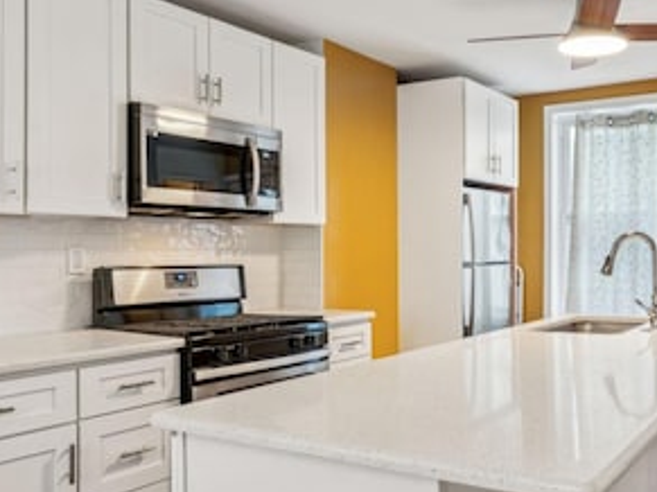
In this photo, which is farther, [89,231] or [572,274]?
[572,274]

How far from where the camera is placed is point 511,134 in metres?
4.85

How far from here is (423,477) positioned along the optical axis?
118 cm

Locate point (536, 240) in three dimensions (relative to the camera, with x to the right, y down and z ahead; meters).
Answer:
(1.47, -0.04, 5.10)

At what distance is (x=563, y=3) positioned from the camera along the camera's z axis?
3.18m

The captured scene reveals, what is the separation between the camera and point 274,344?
3078 millimetres

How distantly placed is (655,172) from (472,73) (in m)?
1.41

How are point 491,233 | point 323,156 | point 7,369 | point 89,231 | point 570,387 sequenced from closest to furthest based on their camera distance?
point 570,387 → point 7,369 → point 89,231 → point 323,156 → point 491,233

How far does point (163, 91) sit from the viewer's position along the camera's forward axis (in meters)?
3.14

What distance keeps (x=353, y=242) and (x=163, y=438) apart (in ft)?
5.59

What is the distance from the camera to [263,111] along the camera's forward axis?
3543 millimetres

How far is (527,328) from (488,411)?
57.8 inches

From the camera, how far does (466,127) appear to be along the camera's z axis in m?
4.30

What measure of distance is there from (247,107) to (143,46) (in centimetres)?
56

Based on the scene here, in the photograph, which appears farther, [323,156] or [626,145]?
[626,145]

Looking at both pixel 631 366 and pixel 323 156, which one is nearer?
pixel 631 366

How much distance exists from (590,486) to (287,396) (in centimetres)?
83

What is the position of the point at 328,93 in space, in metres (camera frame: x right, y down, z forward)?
(0.01, -0.81, 4.00)

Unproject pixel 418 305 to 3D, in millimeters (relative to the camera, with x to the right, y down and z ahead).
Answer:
(547, 354, 4400)

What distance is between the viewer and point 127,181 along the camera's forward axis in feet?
9.91

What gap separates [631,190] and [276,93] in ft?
8.47

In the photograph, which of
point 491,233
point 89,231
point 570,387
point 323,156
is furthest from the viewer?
point 491,233

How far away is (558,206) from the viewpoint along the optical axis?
16.7ft
